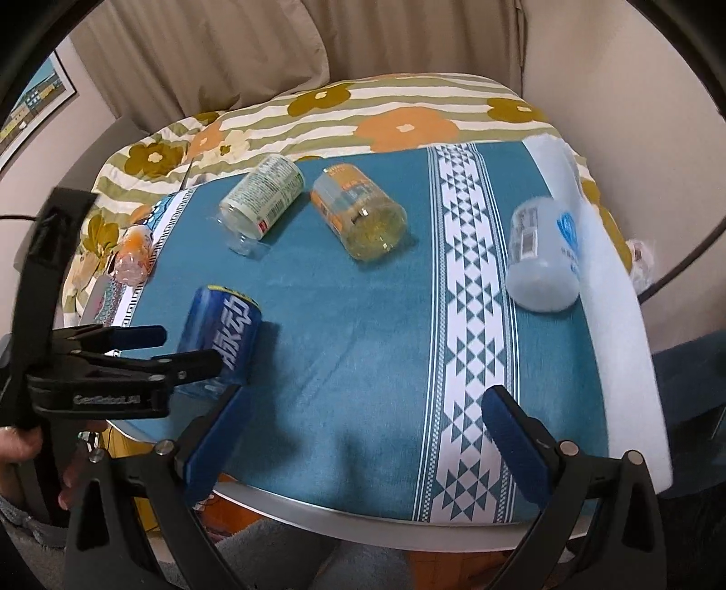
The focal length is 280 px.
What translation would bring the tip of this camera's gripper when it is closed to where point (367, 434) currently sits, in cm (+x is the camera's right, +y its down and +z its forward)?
(0.2, 5.3, 5.8)

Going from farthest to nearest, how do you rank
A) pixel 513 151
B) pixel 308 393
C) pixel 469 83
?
pixel 469 83, pixel 513 151, pixel 308 393

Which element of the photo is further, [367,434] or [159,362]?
[367,434]

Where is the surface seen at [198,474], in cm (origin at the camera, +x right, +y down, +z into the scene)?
(-4.9, 4.9, 6.1)

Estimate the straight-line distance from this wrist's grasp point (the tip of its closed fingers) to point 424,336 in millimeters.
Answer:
96

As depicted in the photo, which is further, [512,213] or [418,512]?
[512,213]

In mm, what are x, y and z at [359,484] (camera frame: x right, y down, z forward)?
(-3, 124, 171)

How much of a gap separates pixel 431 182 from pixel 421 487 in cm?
29.7

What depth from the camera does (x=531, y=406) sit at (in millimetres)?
170

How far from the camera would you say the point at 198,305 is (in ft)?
0.62

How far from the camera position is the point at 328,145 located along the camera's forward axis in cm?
69.0

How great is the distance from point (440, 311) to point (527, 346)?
77mm

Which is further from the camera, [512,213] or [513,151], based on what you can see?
[513,151]

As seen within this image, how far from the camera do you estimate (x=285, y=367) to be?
22.2 centimetres

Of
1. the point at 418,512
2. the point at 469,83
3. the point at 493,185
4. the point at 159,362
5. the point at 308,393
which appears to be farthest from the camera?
the point at 469,83

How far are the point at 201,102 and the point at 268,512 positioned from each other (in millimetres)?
1791

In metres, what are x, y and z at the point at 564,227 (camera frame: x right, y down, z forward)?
(0.149, -0.061, 0.161)

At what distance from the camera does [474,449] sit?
167 millimetres

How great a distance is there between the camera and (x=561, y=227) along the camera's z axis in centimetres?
16.0

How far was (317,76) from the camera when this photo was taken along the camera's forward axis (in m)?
0.92

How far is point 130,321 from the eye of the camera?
0.30 metres

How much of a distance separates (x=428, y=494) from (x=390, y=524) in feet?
0.11

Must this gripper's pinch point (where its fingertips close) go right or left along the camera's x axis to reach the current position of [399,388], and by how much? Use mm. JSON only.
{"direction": "right", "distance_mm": 25}

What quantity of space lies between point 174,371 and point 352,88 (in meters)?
1.12

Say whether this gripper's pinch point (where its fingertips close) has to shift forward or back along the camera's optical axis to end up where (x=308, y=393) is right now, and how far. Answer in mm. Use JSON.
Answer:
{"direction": "forward", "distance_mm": 79}

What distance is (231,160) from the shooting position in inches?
31.72

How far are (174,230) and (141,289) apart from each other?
4.35 inches
